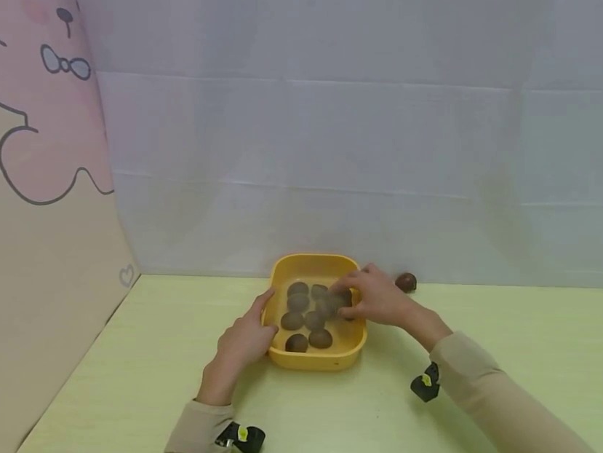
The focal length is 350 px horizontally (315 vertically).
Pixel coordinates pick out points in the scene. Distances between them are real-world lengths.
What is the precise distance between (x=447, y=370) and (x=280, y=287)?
0.329 m

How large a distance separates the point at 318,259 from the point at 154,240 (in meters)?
0.321

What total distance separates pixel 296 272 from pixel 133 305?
0.360m

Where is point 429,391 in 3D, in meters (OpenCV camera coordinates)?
(0.162, 0.231, 0.438)

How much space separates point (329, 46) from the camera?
49.5 centimetres

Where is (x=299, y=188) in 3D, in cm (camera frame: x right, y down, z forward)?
(-0.3, -7.3, 61.5)

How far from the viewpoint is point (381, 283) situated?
19.39 inches

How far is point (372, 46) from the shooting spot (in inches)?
19.33

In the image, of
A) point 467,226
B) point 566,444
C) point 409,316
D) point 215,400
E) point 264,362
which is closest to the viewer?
point 566,444

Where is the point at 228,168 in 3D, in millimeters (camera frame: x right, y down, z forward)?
(-127, -111, 605)

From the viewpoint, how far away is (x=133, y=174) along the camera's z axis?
0.628m

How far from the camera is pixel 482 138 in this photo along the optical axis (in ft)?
1.786

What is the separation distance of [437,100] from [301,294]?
41.4 centimetres

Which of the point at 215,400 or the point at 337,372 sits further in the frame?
the point at 337,372

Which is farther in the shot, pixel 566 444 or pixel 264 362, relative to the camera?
pixel 264 362

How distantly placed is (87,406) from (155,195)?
0.375 meters

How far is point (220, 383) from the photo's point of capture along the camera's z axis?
0.421 metres

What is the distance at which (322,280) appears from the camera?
0.668 m

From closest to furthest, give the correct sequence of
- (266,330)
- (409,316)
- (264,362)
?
(409,316), (266,330), (264,362)

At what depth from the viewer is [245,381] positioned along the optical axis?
1.703 ft

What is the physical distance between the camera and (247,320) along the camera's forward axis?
1.676ft

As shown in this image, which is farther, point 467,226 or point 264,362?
point 467,226

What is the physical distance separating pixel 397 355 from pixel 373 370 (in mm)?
45
